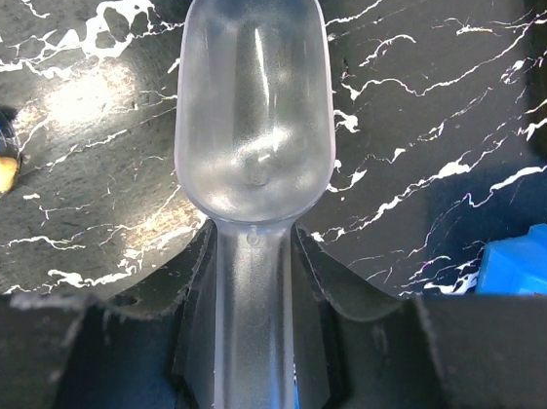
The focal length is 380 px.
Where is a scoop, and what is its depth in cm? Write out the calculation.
Pixel: (253, 130)
Endpoints: (187, 194), (321, 194)
Apparent span = 321 - 187 = 134 px
True span ≈ 4.6 cm
Depth = focal length * true span / apparent span = 380 * 4.6 / 134 = 13.0 cm
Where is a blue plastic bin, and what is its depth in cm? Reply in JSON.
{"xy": [527, 265], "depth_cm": 28.3}
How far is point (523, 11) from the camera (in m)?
0.25
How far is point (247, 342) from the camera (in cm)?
12.5
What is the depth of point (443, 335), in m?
0.03
